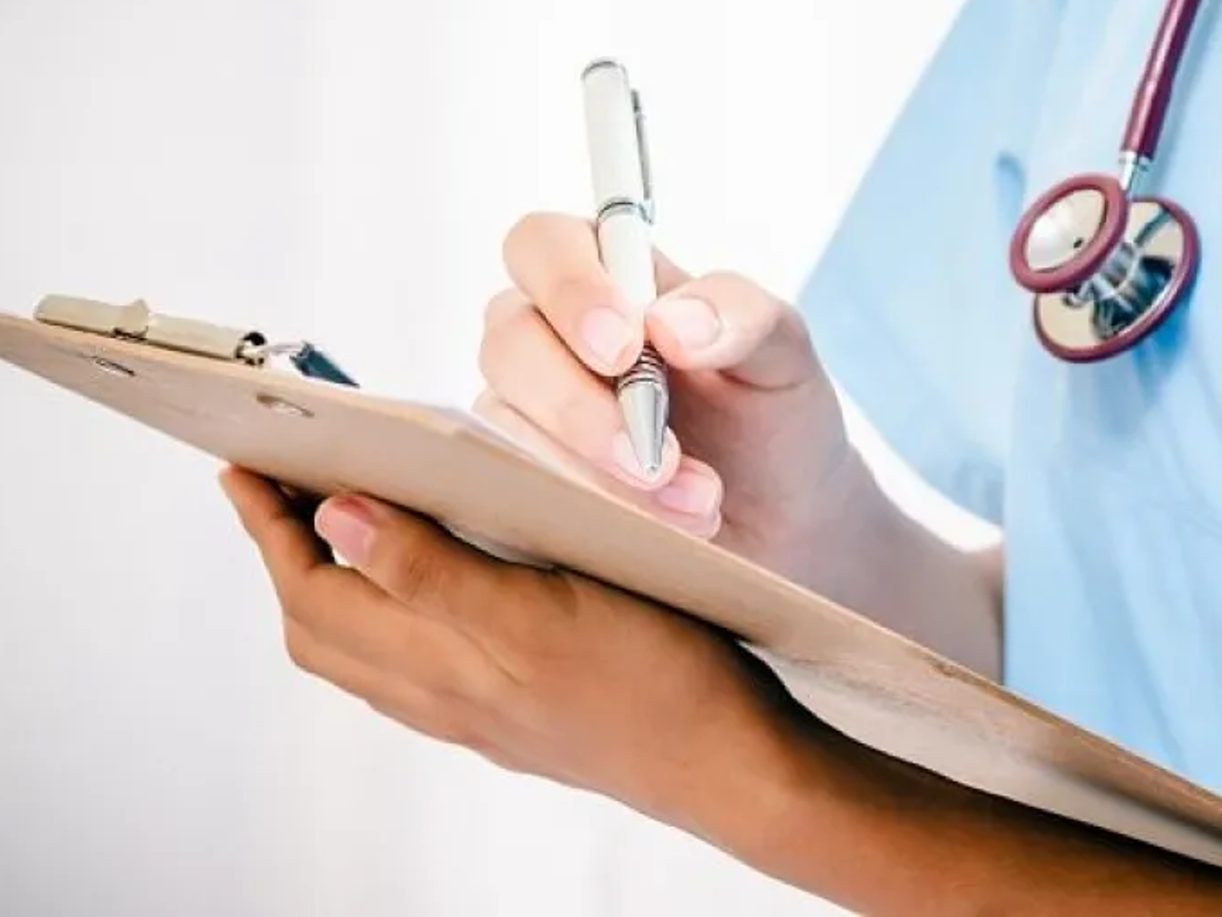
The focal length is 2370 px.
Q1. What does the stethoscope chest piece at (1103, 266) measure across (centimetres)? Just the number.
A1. 5.4

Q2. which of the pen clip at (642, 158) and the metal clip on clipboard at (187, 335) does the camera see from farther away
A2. pen clip

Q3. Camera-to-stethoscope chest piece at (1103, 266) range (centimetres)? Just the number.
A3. 73.1

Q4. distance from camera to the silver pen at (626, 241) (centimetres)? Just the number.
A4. 70.6

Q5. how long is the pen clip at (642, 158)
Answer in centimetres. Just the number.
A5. 4.2

